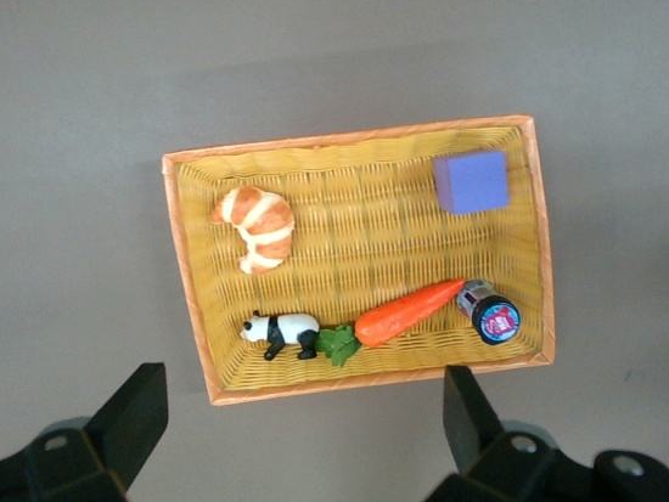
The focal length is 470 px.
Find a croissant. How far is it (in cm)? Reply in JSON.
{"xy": [262, 215], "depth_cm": 51.2}
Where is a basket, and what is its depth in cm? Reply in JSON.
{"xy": [375, 240], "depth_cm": 57.0}
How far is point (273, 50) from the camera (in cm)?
54.1
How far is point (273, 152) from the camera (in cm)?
50.5
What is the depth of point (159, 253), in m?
0.564
